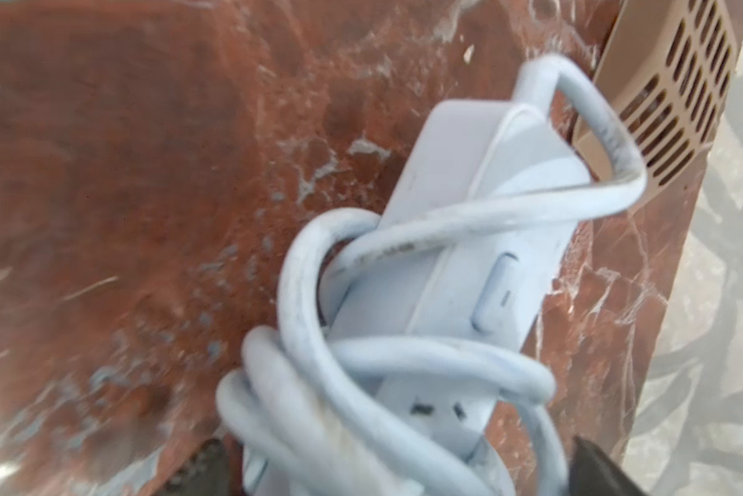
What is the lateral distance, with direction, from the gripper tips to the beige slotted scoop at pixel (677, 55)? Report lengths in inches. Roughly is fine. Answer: Right 5 inches
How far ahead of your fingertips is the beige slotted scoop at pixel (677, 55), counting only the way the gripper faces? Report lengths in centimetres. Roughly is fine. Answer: Around 13 centimetres
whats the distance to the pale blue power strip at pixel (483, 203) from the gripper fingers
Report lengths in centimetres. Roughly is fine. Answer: Around 6 centimetres
